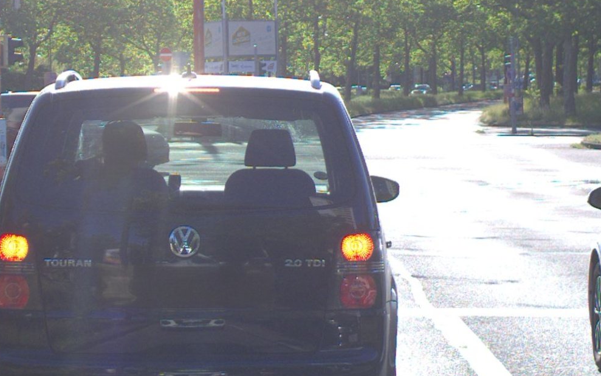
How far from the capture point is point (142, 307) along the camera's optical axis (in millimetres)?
8075

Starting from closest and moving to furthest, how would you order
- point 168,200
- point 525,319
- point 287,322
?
1. point 287,322
2. point 168,200
3. point 525,319

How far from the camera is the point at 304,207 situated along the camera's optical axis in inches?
317

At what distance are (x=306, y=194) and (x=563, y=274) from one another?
1090 centimetres

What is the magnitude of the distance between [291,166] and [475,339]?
5396 mm

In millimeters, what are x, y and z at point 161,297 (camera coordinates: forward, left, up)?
(8022, 534, -416)

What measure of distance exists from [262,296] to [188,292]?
0.95ft

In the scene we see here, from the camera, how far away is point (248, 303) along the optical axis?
8044 millimetres

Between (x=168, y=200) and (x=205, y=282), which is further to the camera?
(x=168, y=200)

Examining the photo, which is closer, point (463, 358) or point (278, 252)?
point (278, 252)

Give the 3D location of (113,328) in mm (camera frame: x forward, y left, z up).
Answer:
(8092, 726, -539)

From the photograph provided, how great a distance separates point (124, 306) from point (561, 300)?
885 cm

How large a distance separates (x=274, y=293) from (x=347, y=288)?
1.01 feet

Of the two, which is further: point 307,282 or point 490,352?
point 490,352

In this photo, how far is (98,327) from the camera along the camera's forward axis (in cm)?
804

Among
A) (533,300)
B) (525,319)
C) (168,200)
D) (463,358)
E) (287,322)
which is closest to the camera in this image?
(287,322)

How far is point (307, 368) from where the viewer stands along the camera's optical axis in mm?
7970

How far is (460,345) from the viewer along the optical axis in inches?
523

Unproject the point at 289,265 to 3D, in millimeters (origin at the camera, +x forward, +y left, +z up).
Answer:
(8048, 43, -296)

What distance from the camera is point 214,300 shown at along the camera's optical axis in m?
8.08

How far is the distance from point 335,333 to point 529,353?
4.90 meters

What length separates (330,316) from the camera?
797 centimetres

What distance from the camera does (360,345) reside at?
8.01m
